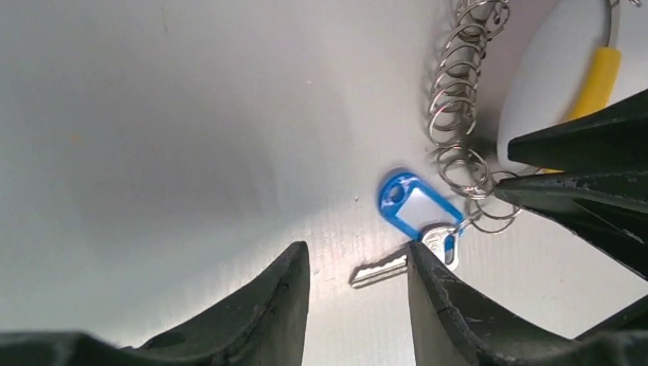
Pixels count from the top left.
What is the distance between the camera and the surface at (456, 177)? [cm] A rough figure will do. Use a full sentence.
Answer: Looking through the camera, the surface at (456, 177) is about 20 centimetres away.
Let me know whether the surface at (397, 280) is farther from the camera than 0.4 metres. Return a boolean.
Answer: False
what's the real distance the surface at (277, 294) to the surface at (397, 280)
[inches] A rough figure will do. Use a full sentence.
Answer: From the surface at (277, 294) to the surface at (397, 280) it is 4 inches.
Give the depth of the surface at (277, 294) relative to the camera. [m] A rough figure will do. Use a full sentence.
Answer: The z-distance from the camera to the surface at (277, 294) is 0.10 metres.
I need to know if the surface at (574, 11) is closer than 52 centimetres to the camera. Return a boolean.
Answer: True
